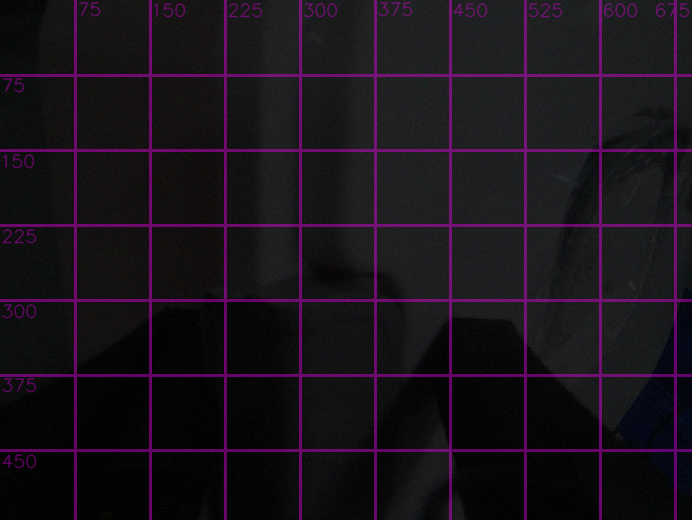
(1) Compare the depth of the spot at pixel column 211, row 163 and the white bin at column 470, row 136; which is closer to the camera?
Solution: the spot at pixel column 211, row 163
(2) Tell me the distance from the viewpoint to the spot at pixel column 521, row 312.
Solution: 6.6 in
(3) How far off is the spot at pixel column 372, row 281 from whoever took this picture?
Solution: 3.8 in
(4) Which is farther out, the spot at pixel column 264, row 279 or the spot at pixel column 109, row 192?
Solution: the spot at pixel column 109, row 192
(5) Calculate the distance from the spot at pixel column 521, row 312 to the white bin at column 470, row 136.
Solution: 2.9 in
